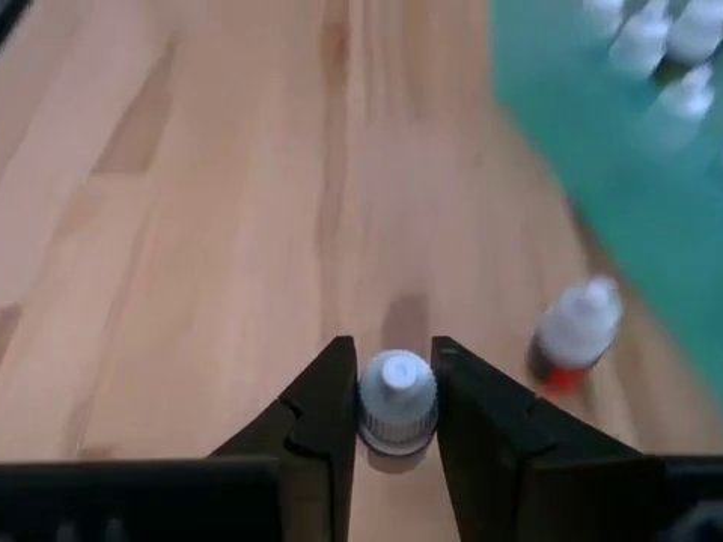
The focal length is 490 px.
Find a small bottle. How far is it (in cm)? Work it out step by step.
Location: (577, 328)
Endpoints: (550, 307), (602, 355)
Size in pixels = sqrt((602 - 550)**2 + (355 - 307)**2) = 71 px
Actual size ~ 1.9 cm
Distance = focal length * actual size / size in pixels = 490 * 1.9 / 71 = 13.1 cm
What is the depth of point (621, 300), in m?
0.17
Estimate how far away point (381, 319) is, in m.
0.18
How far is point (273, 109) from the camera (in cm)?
24.9
